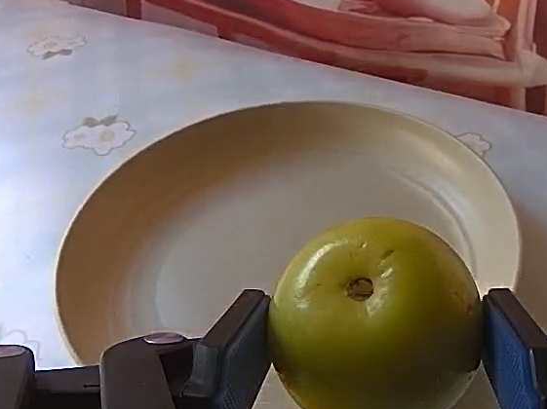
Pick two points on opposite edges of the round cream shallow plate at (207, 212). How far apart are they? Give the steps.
Real size ≈ 19.4 cm
Edges: (59, 254), (495, 177)
Size in the image = √((495 − 59)² + (254 − 177)²) = 443 px
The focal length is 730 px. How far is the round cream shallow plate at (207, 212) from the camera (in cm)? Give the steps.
Depth = focal length × real size / size in the image = 730 × 19.4 / 443 = 32.0 cm
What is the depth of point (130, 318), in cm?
29.1
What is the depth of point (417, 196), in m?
0.339
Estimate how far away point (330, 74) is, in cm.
46.0
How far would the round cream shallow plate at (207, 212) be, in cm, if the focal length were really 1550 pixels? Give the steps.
Depth = focal length × real size / size in the image = 1550 × 19.4 / 443 = 67.9 cm
